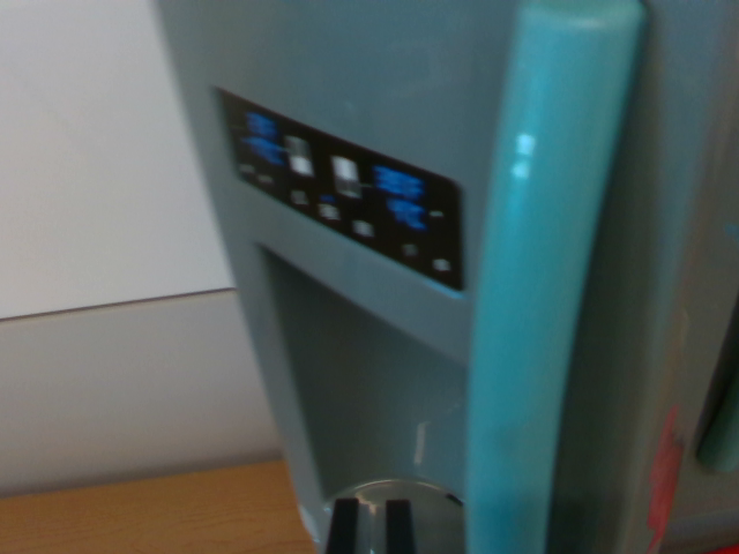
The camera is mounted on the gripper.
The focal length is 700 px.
From where the picture was taken, the spot at 213,186 is about 9.4 inches away.
Ranking the spot at 284,364 and the spot at 350,140 by depth, the farther comes out as the spot at 284,364.
Measured point to point, the spot at 337,438 and the spot at 281,365 are 1.9 inches apart.
In camera coordinates, the spot at 337,438 has a depth of 12.0 inches.
